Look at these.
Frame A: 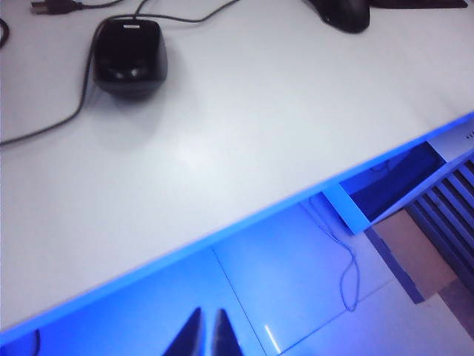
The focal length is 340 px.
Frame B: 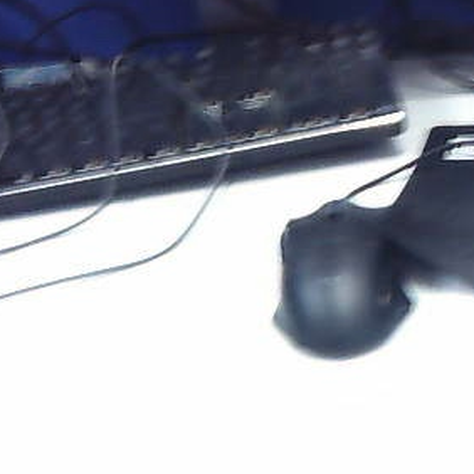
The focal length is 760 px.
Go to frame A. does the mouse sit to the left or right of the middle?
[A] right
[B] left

[B] left

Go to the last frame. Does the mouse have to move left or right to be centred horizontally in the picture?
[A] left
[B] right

[A] left

